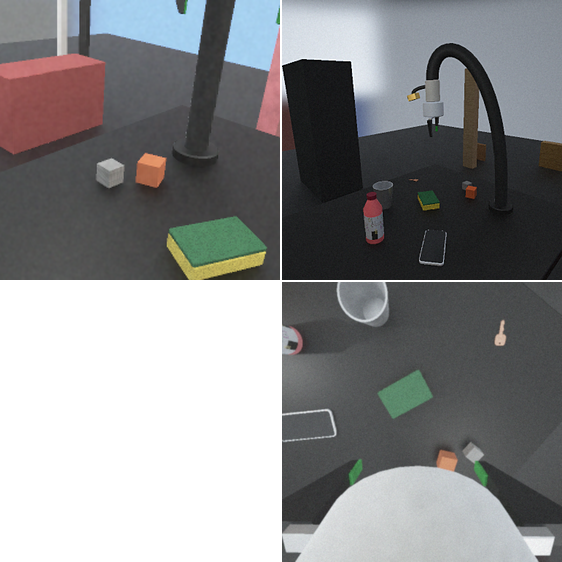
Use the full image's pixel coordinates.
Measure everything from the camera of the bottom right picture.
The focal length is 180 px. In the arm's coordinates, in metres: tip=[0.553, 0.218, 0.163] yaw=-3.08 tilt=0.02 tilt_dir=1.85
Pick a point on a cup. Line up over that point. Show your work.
Cup: pixel (364, 302)
Where the gripper would land: (418, 404)
Error right in the image ~ -0.111 m
Error up in the image ~ 0.207 m
Image right, in the arm's axes = (cos(yaw), sin(yaw)) = (cos(-3.08), sin(-3.08)) = (-0.998, -0.062)
Image up, in the arm's axes = (-sin(yaw), cos(yaw)) = (0.062, -0.998)
Move = error right * image right + error up * image up = -0.111 * (-0.998, -0.062) + 0.207 * (0.062, -0.998) = (0.124, -0.200) m
Target = tip + move = (0.553, 0.218) + (0.124, -0.200) = (0.677, 0.018) m
Length of the move = sqrt(0.124**2 + (-0.200)**2) = 0.235 m
Lined up already (within 0.02 m)? 0.235 >= 0.02, so no
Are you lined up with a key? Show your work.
Key: pixel (500, 336)
Where the gripper would land: (418, 404)
Error right in the image ~ 0.175 m
Error up in the image ~ 0.146 m
Image right, in the arm's axes = (cos(yaw), sin(yaw)) = (cos(-3.08), sin(-3.08)) = (-0.998, -0.062)
Image up, in the arm's axes = (-sin(yaw), cos(yaw)) = (0.062, -0.998)
Move = error right * image right + error up * image up = 0.175 * (-0.998, -0.062) + 0.146 * (0.062, -0.998) = (-0.166, -0.157) m
Target = tip + move = (0.553, 0.218) + (-0.166, -0.157) = (0.387, 0.061) m
Length of the move = sqrt((-0.166)**2 + (-0.157)**2) = 0.228 m
Lined up (within 0.02 m)? 0.228 >= 0.02, so no
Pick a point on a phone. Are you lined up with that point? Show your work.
Phone: pixel (305, 425)
Where the gripper would land: (418, 404)
Error right in the image ~ -0.275 m
Error up in the image ~ -0.056 m
Image right, in the arm's axes = (cos(yaw), sin(yaw)) = (cos(-3.08), sin(-3.08)) = (-0.998, -0.062)
Image up, in the arm's axes = (-sin(yaw), cos(yaw)) = (0.062, -0.998)
Move = error right * image right + error up * image up = -0.275 * (-0.998, -0.062) + (-0.056) * (0.062, -0.998) = (0.271, 0.073) m
Target = tip + move = (0.553, 0.218) + (0.271, 0.073) = (0.824, 0.291) m
Length of the move = sqrt(0.271**2 + 0.073**2) = 0.281 m
Lined up (within 0.02 m)? 0.281 >= 0.02, so no
